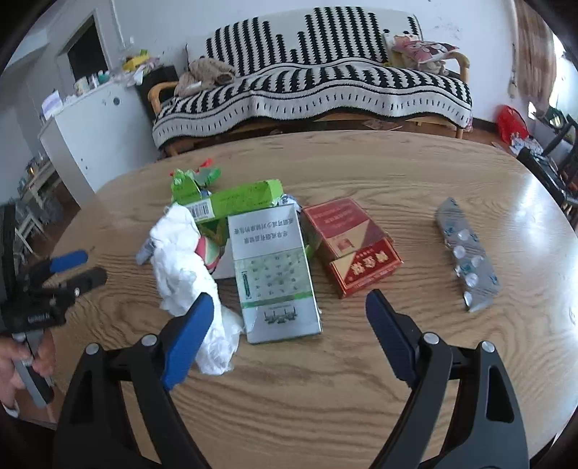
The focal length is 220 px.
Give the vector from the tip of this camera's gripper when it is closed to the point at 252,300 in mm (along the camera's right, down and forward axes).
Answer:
(-29, 11, 32)

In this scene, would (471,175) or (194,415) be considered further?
(471,175)

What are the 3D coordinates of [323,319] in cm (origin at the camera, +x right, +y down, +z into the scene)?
(2.7, 6.5, 16.6)

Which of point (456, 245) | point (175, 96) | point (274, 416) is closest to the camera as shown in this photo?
point (274, 416)

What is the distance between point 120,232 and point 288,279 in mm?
324

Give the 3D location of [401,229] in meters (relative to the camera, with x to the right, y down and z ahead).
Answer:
(0.115, -0.008, 0.209)

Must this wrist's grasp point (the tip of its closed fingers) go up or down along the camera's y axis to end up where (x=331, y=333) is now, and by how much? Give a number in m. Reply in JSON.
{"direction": "down", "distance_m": 0.037}

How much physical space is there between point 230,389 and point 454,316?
7.51 inches

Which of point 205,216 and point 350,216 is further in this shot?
point 350,216

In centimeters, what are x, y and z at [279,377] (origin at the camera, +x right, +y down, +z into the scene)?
(-0.8, 10.4, 14.0)

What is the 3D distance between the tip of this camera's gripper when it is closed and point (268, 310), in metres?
0.038

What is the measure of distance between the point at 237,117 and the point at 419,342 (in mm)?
1042

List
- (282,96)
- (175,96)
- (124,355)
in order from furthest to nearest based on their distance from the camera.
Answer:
(175,96)
(282,96)
(124,355)

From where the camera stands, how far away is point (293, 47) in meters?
0.995

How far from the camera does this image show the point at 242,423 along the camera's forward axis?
11.7 centimetres

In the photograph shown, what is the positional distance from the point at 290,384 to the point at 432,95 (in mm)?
1094

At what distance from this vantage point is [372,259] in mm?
168

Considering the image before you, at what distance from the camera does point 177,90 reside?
1.009 meters

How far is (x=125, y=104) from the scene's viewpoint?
106.9 centimetres

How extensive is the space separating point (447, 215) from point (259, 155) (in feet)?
0.980

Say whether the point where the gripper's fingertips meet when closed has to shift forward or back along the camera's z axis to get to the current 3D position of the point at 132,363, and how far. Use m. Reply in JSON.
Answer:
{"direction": "back", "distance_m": 0.077}

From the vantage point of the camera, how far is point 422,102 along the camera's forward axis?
0.705m

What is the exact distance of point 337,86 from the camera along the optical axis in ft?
2.441

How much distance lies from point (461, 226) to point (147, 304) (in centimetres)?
33.1

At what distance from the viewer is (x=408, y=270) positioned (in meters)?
0.178

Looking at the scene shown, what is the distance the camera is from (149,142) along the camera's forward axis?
1.389 m
